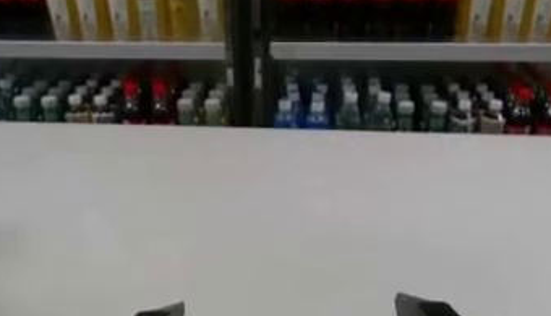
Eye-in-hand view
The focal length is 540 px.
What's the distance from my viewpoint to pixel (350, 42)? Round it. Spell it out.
four feet
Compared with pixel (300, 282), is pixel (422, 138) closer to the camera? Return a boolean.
false
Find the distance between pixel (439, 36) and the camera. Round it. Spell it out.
four feet
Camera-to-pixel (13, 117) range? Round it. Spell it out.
five feet
